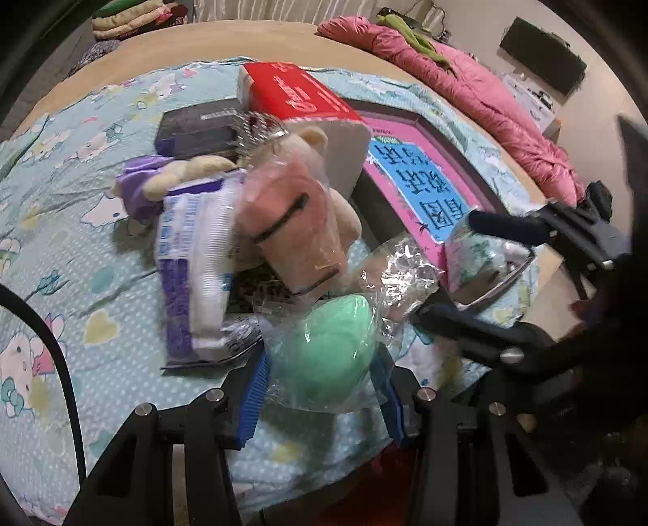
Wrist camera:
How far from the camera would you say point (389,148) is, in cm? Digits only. 28.6
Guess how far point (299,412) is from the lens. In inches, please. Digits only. 5.4
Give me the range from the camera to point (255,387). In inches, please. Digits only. 3.4
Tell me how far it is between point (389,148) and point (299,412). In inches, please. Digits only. 12.4
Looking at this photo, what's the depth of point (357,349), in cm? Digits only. 9.6
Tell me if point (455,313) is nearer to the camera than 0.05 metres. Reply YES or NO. NO
